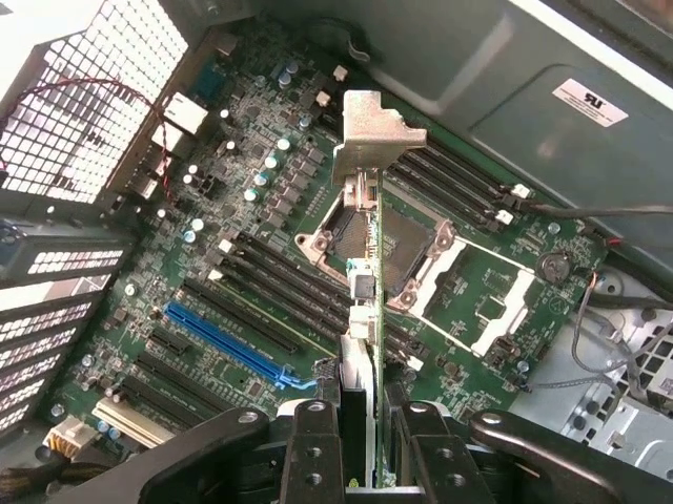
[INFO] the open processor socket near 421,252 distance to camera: 287 millimeters
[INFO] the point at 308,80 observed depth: 284 millimeters
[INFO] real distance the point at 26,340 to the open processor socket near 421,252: 243 millimeters
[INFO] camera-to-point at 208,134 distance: 277 millimeters
